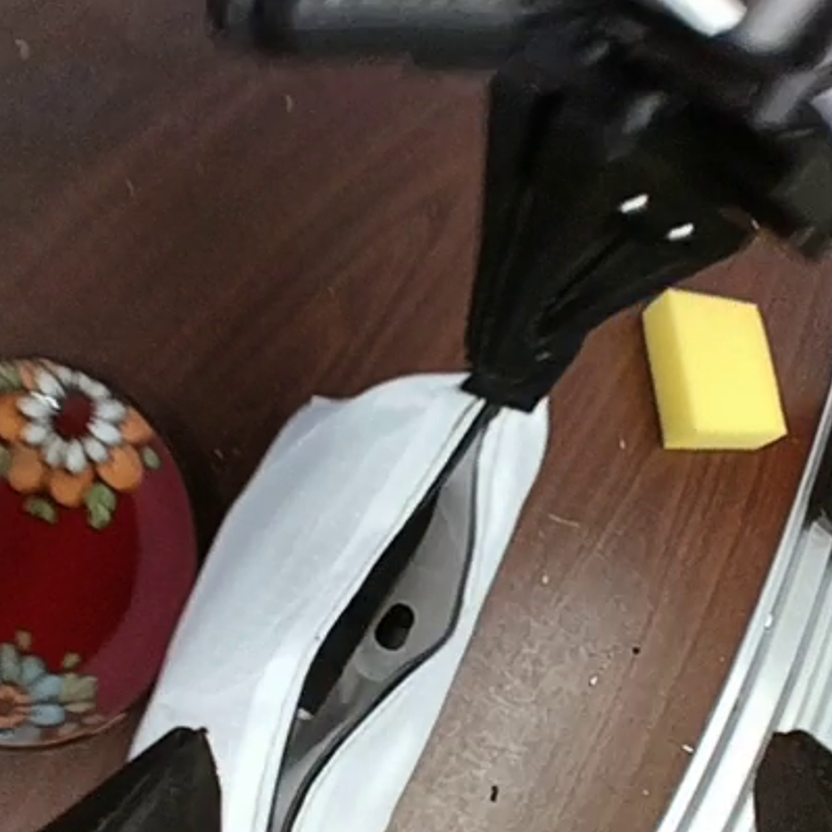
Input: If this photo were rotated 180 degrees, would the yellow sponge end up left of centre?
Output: yes
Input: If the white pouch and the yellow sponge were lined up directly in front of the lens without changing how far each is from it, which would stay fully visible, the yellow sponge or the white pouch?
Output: the white pouch
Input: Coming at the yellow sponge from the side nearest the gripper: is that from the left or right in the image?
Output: left
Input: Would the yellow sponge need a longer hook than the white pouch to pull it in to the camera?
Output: yes
